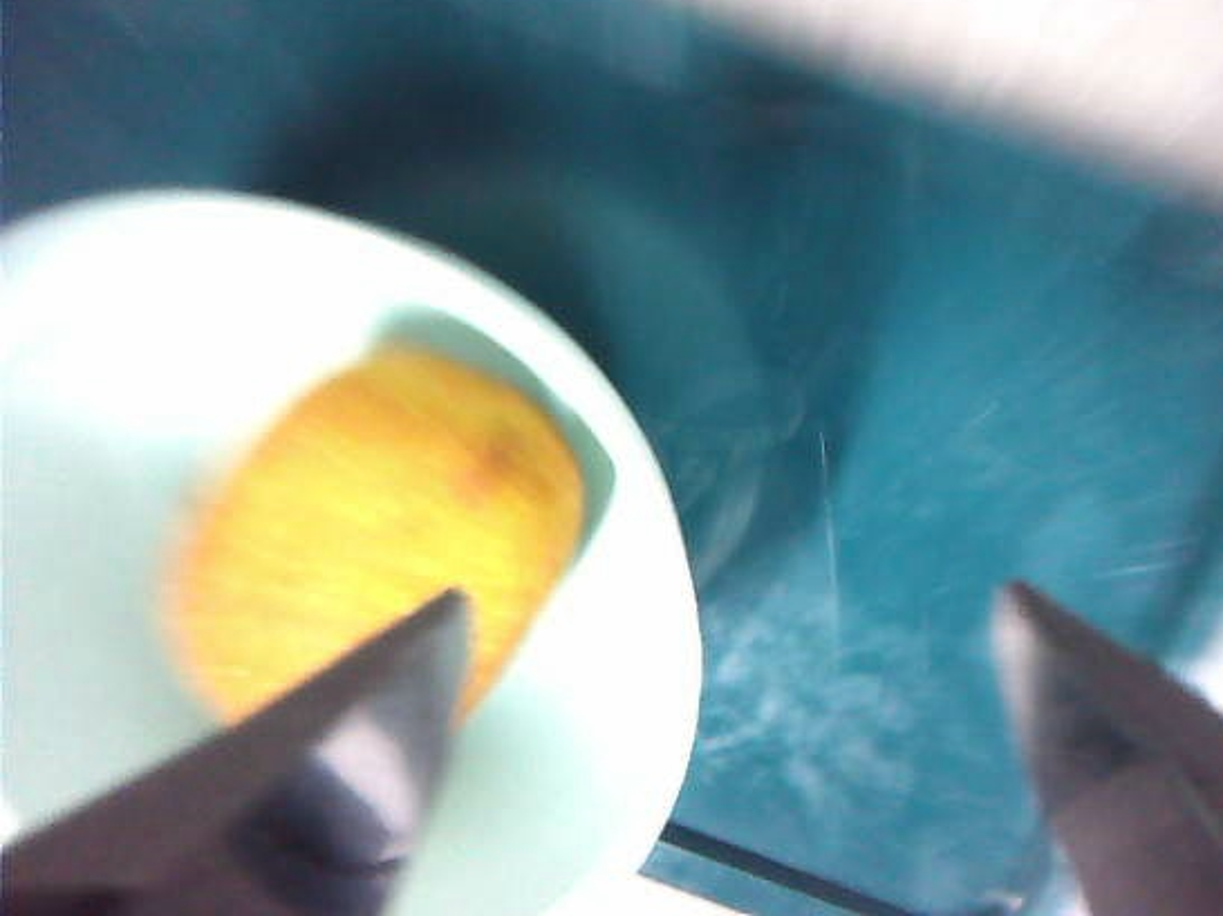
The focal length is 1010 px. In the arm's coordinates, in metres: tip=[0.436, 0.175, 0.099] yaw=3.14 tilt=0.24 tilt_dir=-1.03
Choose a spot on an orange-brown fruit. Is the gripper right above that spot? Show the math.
Orange-brown fruit: at (415, 480)
Going straight down, the gripper lands at: (783, 476)
Offset right in the picture ≈ -0.052 m
Offset up in the picture ≈ 0.009 m
Picture right, in the arm's axes = (cos(yaw), sin(yaw)) = (cos(3.14), sin(3.14)) = (-1.000, 0.002)
Picture up, in the arm's axes = (-sin(yaw), cos(yaw)) = (-0.002, -1.000)
Move = offset right × picture right + offset up × picture up = -0.052 × (-1.000, 0.002) + 0.009 × (-0.002, -1.000) = (0.052, -0.009) m
Target = tip + move = (0.436, 0.175) + (0.052, -0.009) = (0.488, 0.166) m
Distance to move = √(0.052² + (-0.009)²) = 0.053 m
Lined up (within 0.02 m)? 0.053 ≥ 0.02, so no
